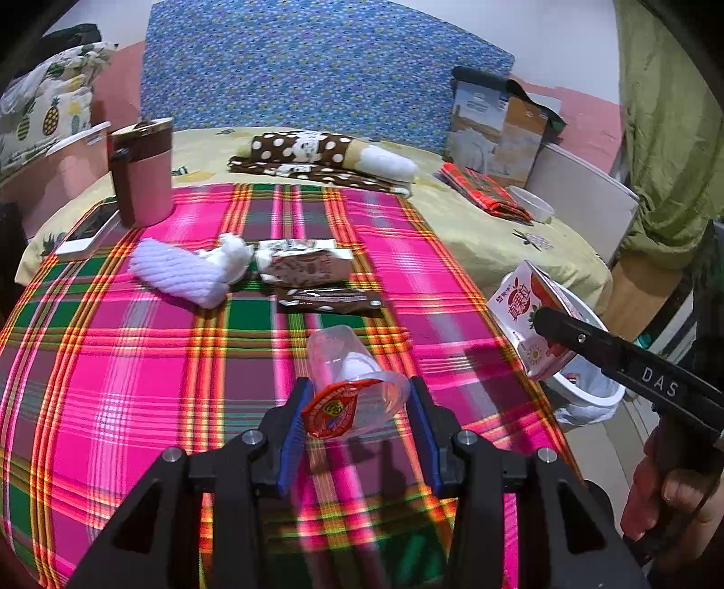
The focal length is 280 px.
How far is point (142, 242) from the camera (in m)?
0.198
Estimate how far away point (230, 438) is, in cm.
14.2
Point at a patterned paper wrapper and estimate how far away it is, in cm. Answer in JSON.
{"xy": [526, 291], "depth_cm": 16.7}
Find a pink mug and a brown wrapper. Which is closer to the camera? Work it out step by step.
Pink mug: at (139, 164), depth ≈ 21.2 cm
Brown wrapper: at (348, 301), depth ≈ 23.5 cm
Depths: 21.2 < 23.5
Closer to the camera: pink mug
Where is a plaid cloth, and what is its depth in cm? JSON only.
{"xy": [473, 185], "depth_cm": 85.7}
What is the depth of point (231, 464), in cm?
6.1
